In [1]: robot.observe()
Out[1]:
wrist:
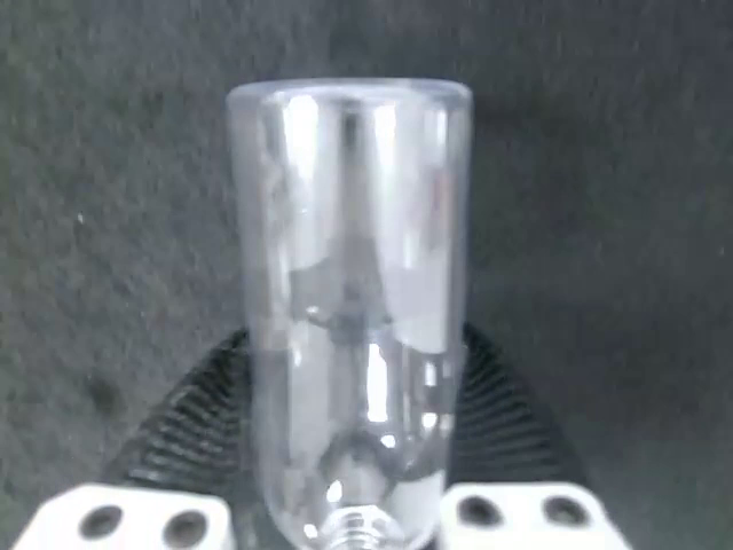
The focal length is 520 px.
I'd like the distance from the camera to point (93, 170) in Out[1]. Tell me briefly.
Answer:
Roughly 137 mm.
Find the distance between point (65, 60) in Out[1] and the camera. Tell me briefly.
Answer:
127 mm.
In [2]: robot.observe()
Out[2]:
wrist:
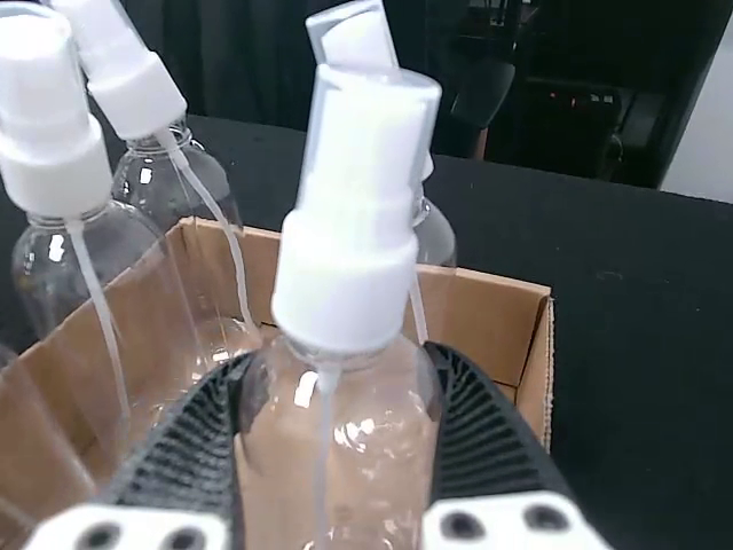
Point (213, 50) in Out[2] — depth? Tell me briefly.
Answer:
Roughly 520 mm.
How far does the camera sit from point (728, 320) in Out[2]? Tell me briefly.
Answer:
Maybe 232 mm.
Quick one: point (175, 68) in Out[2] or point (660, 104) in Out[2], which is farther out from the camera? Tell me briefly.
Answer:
point (660, 104) in Out[2]
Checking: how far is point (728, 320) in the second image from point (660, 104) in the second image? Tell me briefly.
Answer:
Straight line: 1410 mm.
